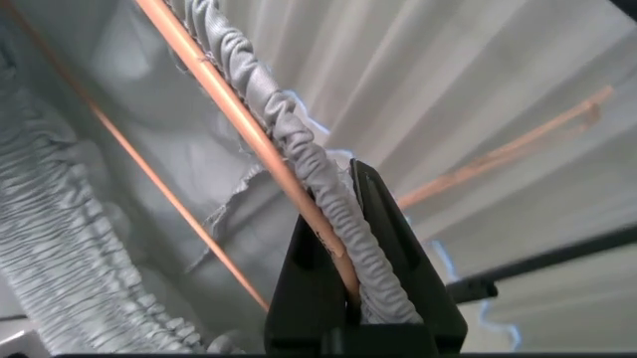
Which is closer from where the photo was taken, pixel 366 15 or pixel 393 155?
pixel 366 15

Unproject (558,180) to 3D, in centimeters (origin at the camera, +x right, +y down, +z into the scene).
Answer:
(71.5, 0.8, 94.8)

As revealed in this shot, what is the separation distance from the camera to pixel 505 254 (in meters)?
1.197

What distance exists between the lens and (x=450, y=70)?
1014 millimetres

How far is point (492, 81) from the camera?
0.944 m

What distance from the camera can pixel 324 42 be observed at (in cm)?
130.3

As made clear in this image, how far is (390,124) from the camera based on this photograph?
1290 mm

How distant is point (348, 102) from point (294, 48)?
340 millimetres

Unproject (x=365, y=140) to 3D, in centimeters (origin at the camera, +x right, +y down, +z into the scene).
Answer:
(21.2, -16.4, 142.5)

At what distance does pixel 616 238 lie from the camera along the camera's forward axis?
366 millimetres

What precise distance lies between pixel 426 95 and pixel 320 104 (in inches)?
20.90

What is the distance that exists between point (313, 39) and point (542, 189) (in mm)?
1004

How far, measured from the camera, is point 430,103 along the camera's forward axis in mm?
1116

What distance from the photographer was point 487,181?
3.602 feet

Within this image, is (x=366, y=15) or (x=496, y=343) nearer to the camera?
(x=366, y=15)

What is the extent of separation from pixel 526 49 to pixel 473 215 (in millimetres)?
580

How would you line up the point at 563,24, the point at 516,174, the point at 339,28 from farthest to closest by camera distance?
the point at 339,28, the point at 516,174, the point at 563,24

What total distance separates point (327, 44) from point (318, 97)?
258mm

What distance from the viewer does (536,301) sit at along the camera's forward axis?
117.2 cm

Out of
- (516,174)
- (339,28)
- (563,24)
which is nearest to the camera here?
(563,24)

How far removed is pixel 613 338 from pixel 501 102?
2.835 feet

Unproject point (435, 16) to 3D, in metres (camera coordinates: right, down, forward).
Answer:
(0.353, -0.485, 0.963)

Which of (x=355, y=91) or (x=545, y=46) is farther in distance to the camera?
(x=355, y=91)
